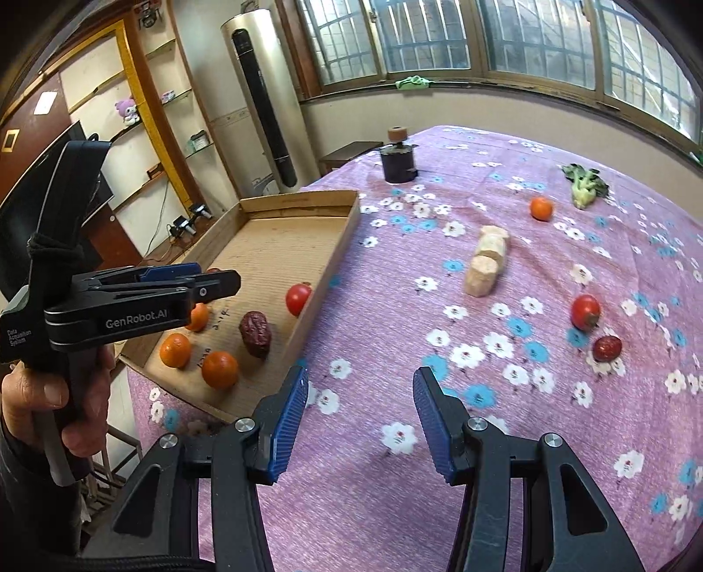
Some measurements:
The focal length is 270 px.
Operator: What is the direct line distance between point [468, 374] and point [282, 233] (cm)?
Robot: 29.5 centimeters
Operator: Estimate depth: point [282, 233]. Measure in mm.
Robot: 356 millimeters
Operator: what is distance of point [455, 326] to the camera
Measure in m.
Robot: 0.213 meters
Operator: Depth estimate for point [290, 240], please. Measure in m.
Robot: 0.341 meters
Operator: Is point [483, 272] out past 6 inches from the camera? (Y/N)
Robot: Y
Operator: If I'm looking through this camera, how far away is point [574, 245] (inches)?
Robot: 9.2 inches
